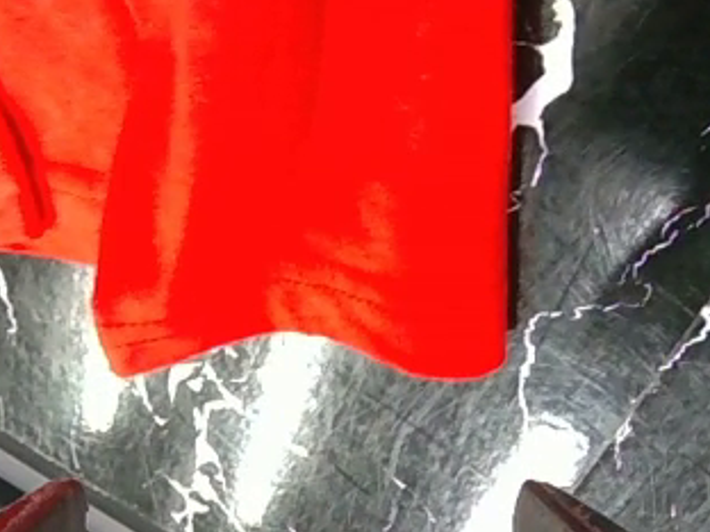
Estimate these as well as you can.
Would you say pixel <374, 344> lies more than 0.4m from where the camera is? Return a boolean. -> False
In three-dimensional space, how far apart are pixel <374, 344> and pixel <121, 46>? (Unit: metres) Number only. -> 0.076
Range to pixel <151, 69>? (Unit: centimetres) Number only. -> 17.1
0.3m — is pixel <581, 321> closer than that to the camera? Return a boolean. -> True
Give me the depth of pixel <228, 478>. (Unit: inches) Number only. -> 9.2
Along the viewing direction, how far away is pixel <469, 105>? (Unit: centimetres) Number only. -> 15.1
